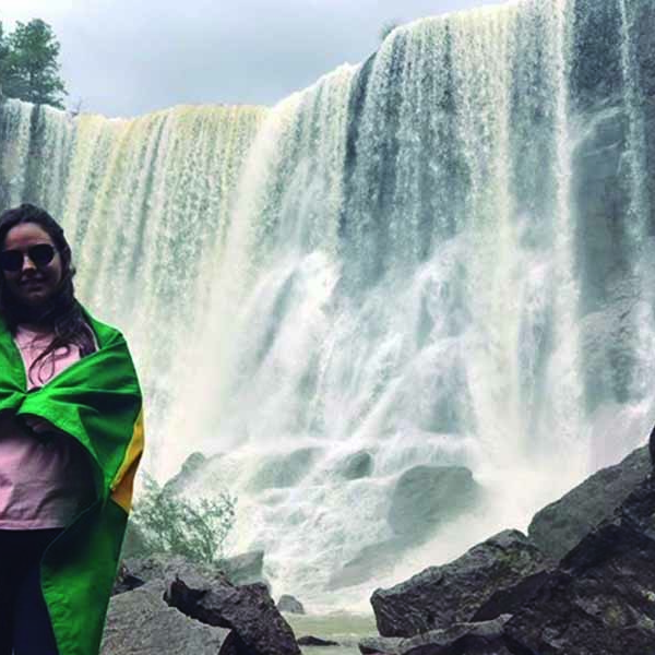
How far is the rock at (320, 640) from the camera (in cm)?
668.0
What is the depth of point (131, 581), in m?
6.42
